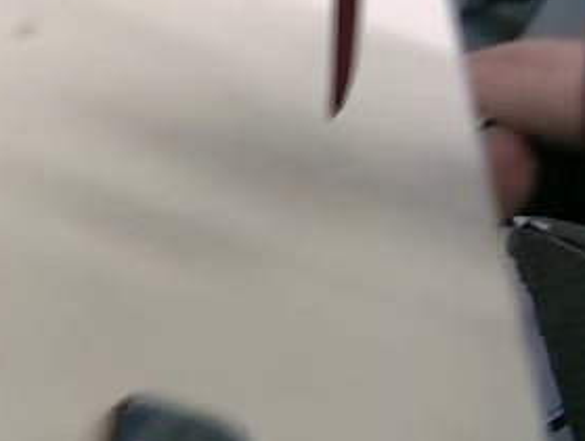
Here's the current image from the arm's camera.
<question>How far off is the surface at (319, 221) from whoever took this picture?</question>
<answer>29.3 centimetres</answer>
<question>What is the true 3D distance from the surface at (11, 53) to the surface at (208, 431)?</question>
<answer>18.6 centimetres</answer>
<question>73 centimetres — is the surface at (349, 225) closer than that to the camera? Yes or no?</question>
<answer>yes</answer>
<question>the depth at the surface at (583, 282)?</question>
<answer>9.2 centimetres</answer>
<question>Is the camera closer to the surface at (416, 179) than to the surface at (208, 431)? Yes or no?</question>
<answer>no</answer>
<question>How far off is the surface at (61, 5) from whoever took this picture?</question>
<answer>35.4 centimetres</answer>
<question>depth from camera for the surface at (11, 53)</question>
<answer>31.2 centimetres</answer>
